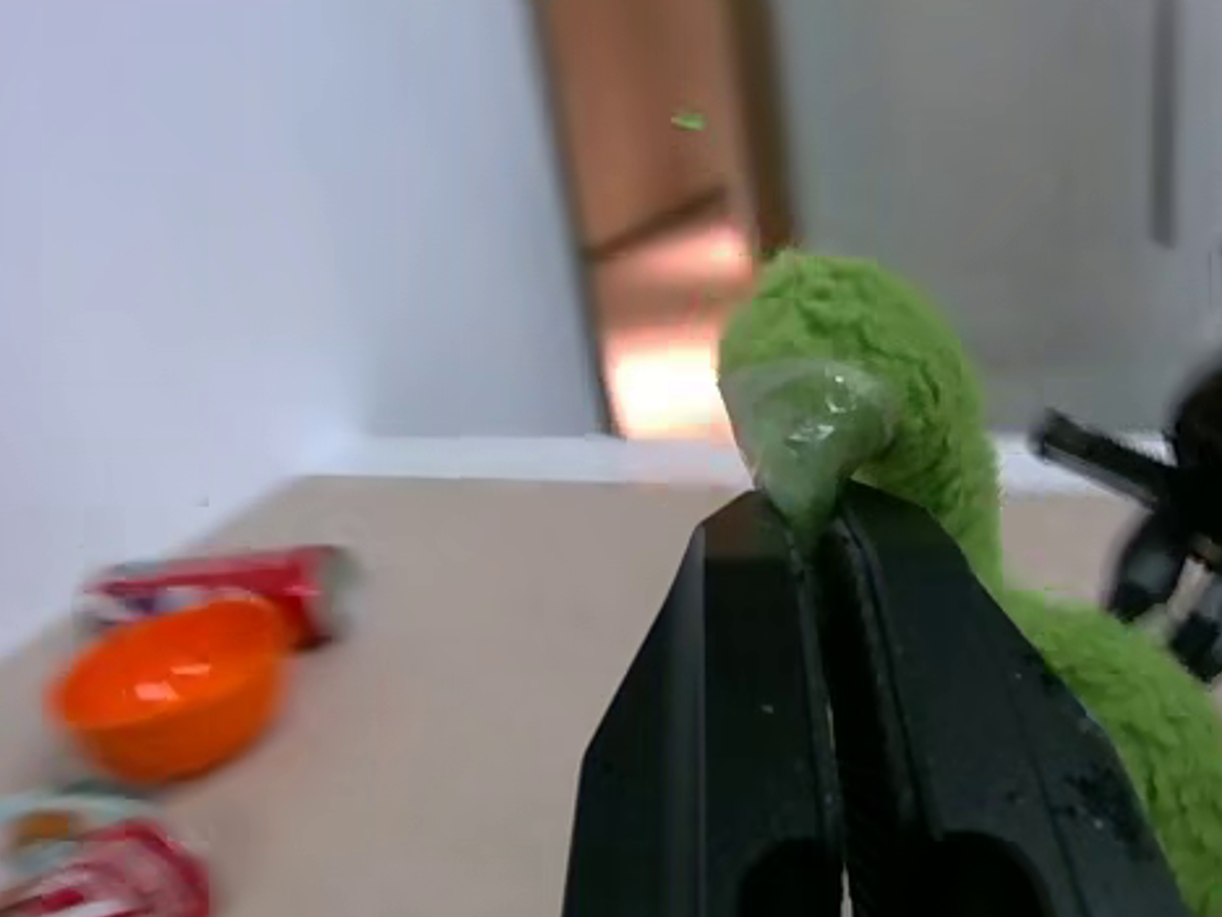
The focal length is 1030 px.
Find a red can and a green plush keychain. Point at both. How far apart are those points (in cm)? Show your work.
Red can: pixel (306, 581), depth ≈ 54.5 cm
Green plush keychain: pixel (847, 374), depth ≈ 9.2 cm
Offset across the image ≈ 23.9 cm
Depth offset = 54.5 - 9.2 = 45.3 cm
Straight-line distance = √(offset across the image² + depth offset²) = √(23.9² + 45.3²) = 51.2 cm
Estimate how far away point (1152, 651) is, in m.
0.110
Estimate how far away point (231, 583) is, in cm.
55.0
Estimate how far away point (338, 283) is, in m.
0.855
